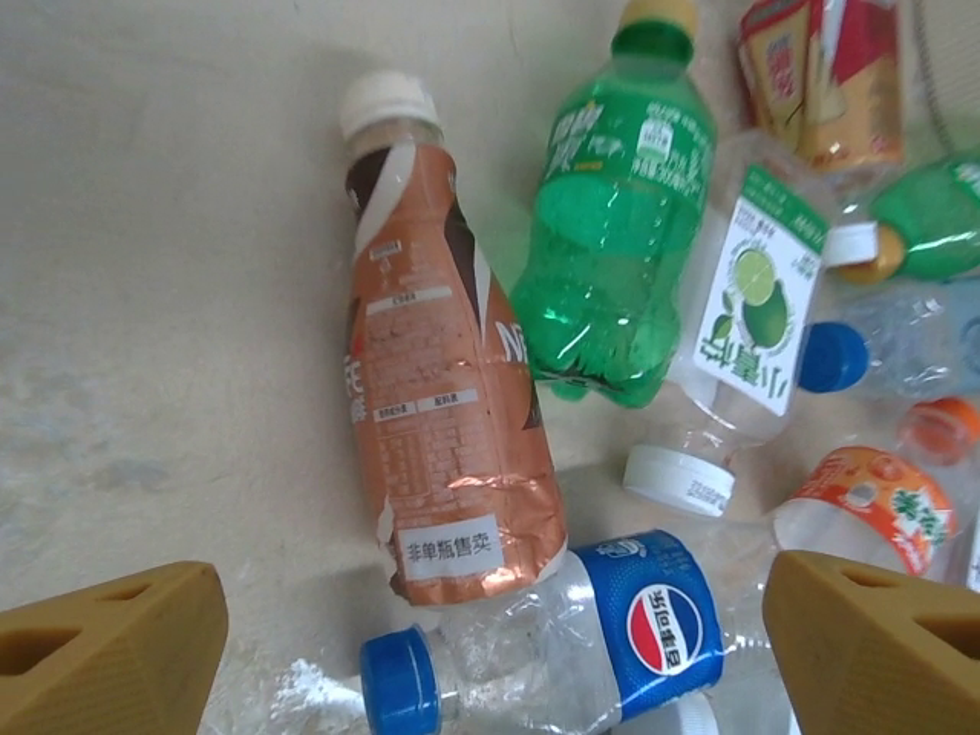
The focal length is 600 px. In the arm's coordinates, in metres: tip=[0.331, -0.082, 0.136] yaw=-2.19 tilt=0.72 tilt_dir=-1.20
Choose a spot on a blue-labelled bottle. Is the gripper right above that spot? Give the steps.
Blue-labelled bottle: pixel (590, 643)
Where the gripper would land: (334, 505)
Offset right in the image ≈ 0.072 m
Offset up in the image ≈ -0.042 m
Image right, in the arm's axes = (cos(yaw), sin(yaw)) = (cos(-2.19), sin(-2.19)) = (-0.580, -0.814)
Image up, in the arm's axes = (-sin(yaw), cos(yaw)) = (0.814, -0.580)
Move = offset right × image right + offset up × image up = 0.072 × (-0.580, -0.814) + (-0.042) × (0.814, -0.580) = (-0.076, -0.034) m
Goal = tip + move = (0.331, -0.082) + (-0.076, -0.034) = (0.255, -0.116) m
Length of the move = √((-0.076)² + (-0.034)²) = 0.083 m
Lined up (within 0.02 m)? 0.083 ≥ 0.02, so no
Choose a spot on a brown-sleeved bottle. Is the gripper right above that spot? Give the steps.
Brown-sleeved bottle: pixel (444, 444)
Where the gripper would land: (334, 505)
Offset right in the image ≈ 0.017 m
Offset up in the image ≈ 0.021 m
Image right, in the arm's axes = (cos(yaw), sin(yaw)) = (cos(-2.19), sin(-2.19)) = (-0.580, -0.814)
Image up, in the arm's axes = (-sin(yaw), cos(yaw)) = (0.814, -0.580)
Move = offset right × image right + offset up × image up = 0.017 × (-0.580, -0.814) + 0.021 × (0.814, -0.580) = (0.007, -0.026) m
Goal = tip + move = (0.331, -0.082) + (0.007, -0.026) = (0.338, -0.108) m
Length of the move = √(0.007² + (-0.026)²) = 0.027 m
Lined up (within 0.02 m)? 0.027 ≥ 0.02, so no
